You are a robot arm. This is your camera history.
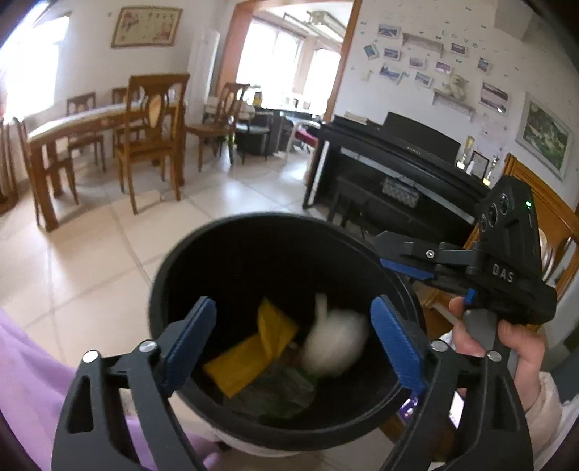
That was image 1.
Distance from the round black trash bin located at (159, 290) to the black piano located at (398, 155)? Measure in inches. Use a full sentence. The round black trash bin located at (159, 290) lies at a distance from the black piano located at (398, 155) of about 56.2 in.
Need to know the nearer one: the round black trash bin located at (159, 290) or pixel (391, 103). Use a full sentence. In this photo, of the round black trash bin located at (159, 290) and pixel (391, 103), the one closer to the camera is the round black trash bin located at (159, 290).
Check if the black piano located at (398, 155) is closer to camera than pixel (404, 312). no
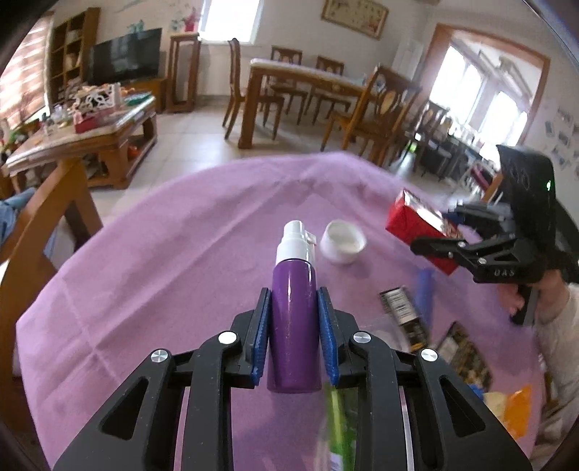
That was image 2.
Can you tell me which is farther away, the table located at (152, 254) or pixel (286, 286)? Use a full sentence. Of the table located at (152, 254) and pixel (286, 286), the more distant from the viewpoint is the table located at (152, 254).
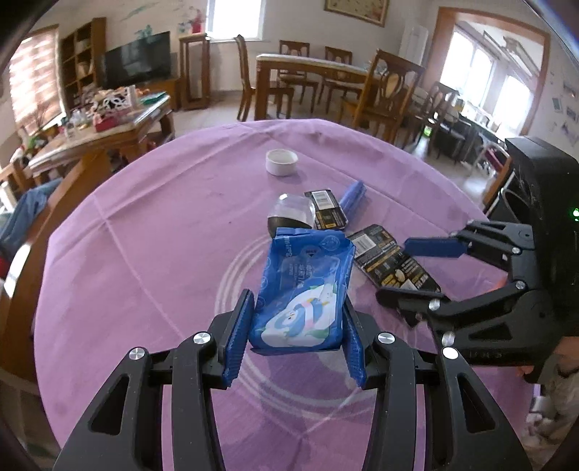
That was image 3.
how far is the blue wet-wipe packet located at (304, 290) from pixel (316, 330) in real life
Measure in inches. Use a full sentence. A straight line from pixel (316, 330) to the blue wet-wipe packet located at (304, 290) would be 1.0 in long.
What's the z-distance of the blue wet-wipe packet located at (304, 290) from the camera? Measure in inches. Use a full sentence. The blue wet-wipe packet located at (304, 290) appears at a camera distance of 4.4 in.
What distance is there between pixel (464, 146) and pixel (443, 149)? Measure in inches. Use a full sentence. The distance separating pixel (464, 146) and pixel (443, 149) is roughly 13.6 in.
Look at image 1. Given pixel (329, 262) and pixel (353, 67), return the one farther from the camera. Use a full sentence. In terms of distance to the camera, between pixel (329, 262) and pixel (353, 67) the larger belongs to pixel (353, 67).
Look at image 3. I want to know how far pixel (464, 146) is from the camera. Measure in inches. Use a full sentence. The depth at pixel (464, 146) is 84.6 in.
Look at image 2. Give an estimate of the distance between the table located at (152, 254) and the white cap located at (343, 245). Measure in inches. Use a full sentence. The straight-line distance between the table located at (152, 254) and the white cap located at (343, 245) is 6.2 in.
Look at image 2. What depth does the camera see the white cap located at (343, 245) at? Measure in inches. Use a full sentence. The image puts the white cap located at (343, 245) at a depth of 7.7 in.
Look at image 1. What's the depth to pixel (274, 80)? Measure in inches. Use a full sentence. Pixel (274, 80) is at a depth of 128.9 in.
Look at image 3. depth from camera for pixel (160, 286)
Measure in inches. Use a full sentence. The depth at pixel (160, 286) is 5.9 in.
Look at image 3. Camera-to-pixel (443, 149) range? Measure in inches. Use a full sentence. The range from the camera to pixel (443, 149) is 91.8 in.
